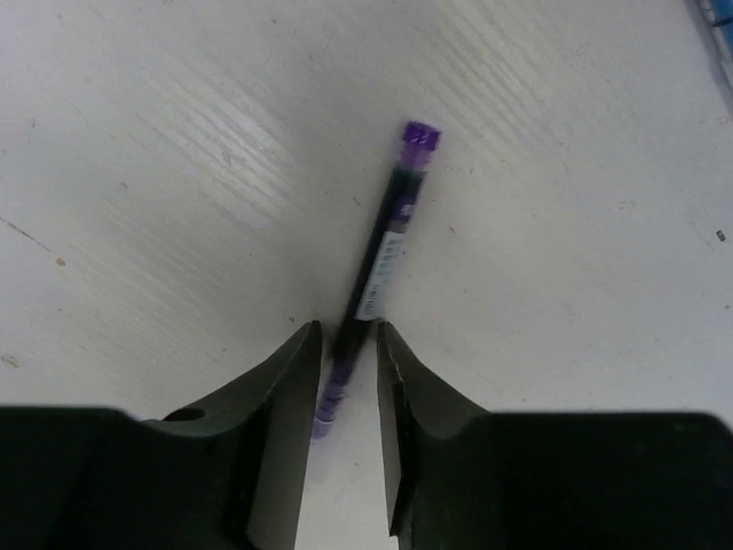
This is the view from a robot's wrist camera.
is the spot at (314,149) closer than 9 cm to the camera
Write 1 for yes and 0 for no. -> 0
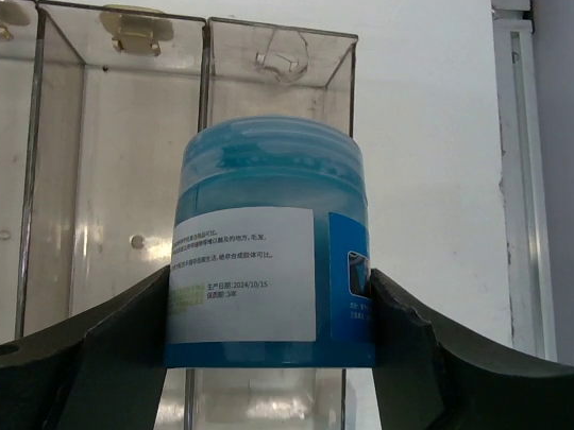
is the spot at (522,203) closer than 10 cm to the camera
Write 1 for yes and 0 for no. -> 0
